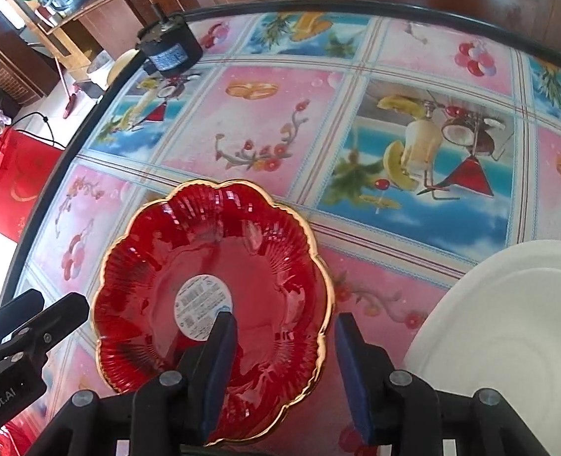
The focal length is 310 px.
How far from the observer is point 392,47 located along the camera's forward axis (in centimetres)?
22.9

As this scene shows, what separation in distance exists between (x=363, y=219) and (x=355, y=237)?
0.013 meters

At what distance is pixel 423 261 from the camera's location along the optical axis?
16.1 cm

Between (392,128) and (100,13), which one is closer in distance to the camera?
(392,128)

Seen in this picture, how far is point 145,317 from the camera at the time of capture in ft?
0.635

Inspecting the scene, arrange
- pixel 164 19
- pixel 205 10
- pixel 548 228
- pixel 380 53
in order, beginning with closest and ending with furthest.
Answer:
pixel 548 228 → pixel 380 53 → pixel 164 19 → pixel 205 10

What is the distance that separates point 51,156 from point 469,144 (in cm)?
71.4

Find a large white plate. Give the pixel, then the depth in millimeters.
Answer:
[526, 336], 123 millimeters

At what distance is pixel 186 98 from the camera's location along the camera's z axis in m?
0.278

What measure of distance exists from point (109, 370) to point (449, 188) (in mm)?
250

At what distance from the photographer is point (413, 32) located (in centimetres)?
23.0

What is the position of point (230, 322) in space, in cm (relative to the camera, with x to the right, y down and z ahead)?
(-1.8, 3.4, 10.5)

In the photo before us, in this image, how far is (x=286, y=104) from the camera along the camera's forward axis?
0.235 m

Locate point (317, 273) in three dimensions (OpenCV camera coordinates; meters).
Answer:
(0.019, 0.022, 0.151)

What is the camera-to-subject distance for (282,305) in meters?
0.174

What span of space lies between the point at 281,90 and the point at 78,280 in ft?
0.813

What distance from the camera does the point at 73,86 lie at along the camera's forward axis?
2.020m

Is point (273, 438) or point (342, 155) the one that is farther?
point (342, 155)
